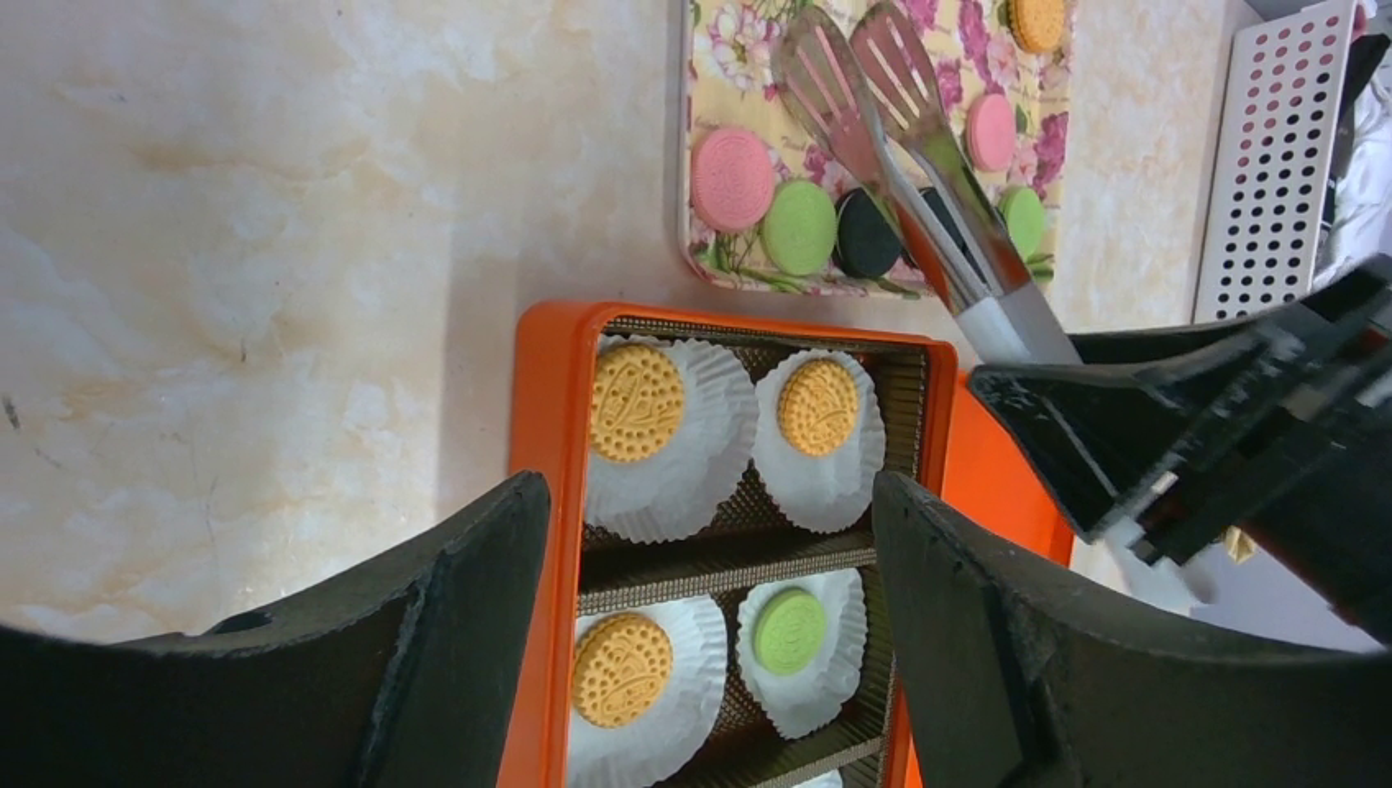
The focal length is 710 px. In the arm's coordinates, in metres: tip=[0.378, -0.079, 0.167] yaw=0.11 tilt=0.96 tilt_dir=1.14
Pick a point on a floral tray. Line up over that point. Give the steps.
Floral tray: at (984, 64)
Where the gripper would land: (476, 418)
Gap right in the picture ≈ 0.299 m
Gap up in the picture ≈ 0.190 m
Picture right, in the arm's axes = (cos(yaw), sin(yaw)) = (cos(0.11), sin(0.11)) = (0.994, 0.110)
Picture up, in the arm's axes = (-sin(yaw), cos(yaw)) = (-0.110, 0.994)
Move = gap right × picture right + gap up × picture up = 0.299 × (0.994, 0.110) + 0.190 × (-0.110, 0.994) = (0.276, 0.222) m
Target = tip + move = (0.378, -0.079) + (0.276, 0.222) = (0.654, 0.143) m
Distance to move = √(0.276² + 0.222²) = 0.354 m
Lined up to begin with (within 0.02 m)? 0.354 ≥ 0.02, so no
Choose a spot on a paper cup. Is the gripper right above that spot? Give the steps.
Paper cup: at (805, 696)
Where the gripper would land: (476, 418)
Gap right in the picture ≈ 0.168 m
Gap up in the picture ≈ -0.159 m
Picture right, in the arm's axes = (cos(yaw), sin(yaw)) = (cos(0.11), sin(0.11)) = (0.994, 0.110)
Picture up, in the arm's axes = (-sin(yaw), cos(yaw)) = (-0.110, 0.994)
Move = gap right × picture right + gap up × picture up = 0.168 × (0.994, 0.110) + (-0.159) × (-0.110, 0.994) = (0.184, -0.140) m
Target = tip + move = (0.378, -0.079) + (0.184, -0.140) = (0.562, -0.219) m
Distance to move = √(0.184² + (-0.140)²) = 0.231 m
Lined up (within 0.02 m)? 0.231 ≥ 0.02, so no
